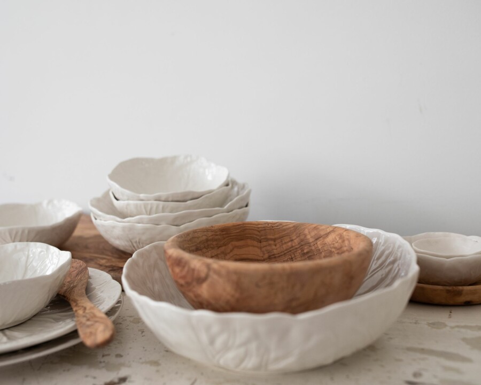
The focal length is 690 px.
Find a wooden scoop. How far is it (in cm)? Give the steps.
Location: (85, 308)
Endpoints: (72, 259), (101, 346)
Apparent size = sqrt((101 - 72)^2 + (346 - 259)^2) = 92 px
Actual size: about 9.9 cm
Depth = focal length * actual size / apparent size = 690 * 9.9 / 92 = 74.2 cm
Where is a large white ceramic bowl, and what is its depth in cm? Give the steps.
Location: (273, 329)
Endpoints: (147, 323), (404, 306)
Apparent size = sqrt((404 - 147)^2 + (323 - 306)^2) = 258 px
Actual size: about 24.2 cm
Depth = focal length * actual size / apparent size = 690 * 24.2 / 258 = 64.7 cm
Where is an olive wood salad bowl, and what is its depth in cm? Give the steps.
Location: (267, 266)
Endpoints: (169, 268), (370, 261)
Apparent size = sqrt((370 - 169)^2 + (268 - 261)^2) = 201 px
Actual size: about 20.1 cm
Depth = focal length * actual size / apparent size = 690 * 20.1 / 201 = 69.0 cm
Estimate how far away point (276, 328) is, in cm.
62.3
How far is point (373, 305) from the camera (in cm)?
64.9
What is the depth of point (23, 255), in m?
0.908
